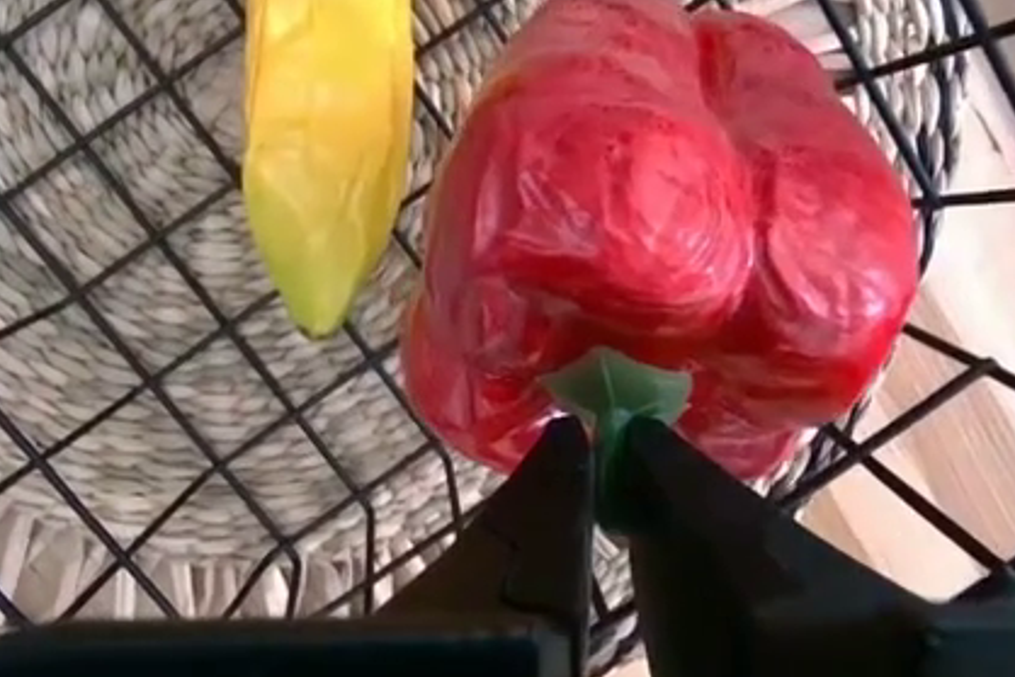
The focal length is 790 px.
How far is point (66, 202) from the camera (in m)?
0.196
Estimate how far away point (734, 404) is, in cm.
11.2
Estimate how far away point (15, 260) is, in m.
0.198
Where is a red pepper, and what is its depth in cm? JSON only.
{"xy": [671, 217], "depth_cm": 9.4}
